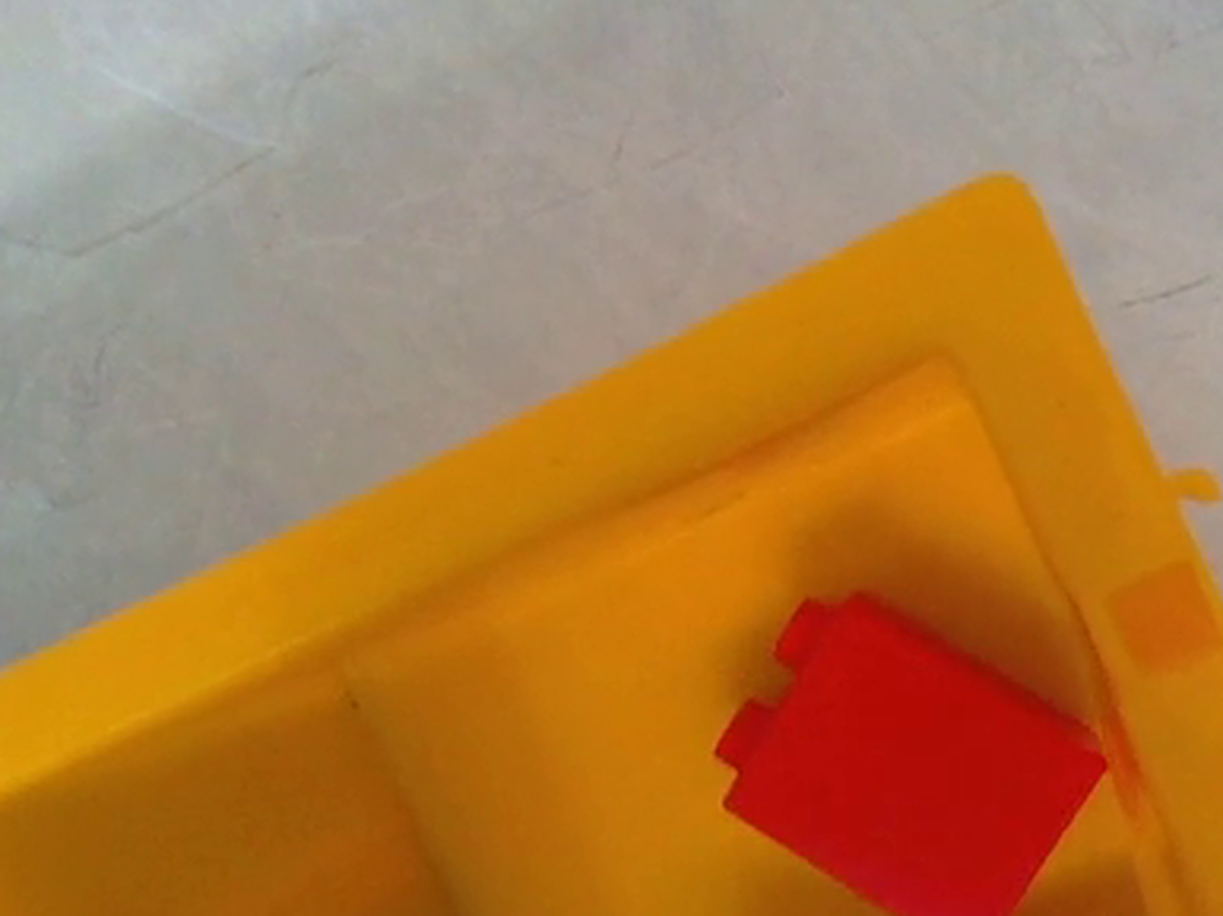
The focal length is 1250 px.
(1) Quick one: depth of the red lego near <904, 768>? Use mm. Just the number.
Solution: 150
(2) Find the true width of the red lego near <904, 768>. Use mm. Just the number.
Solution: 38
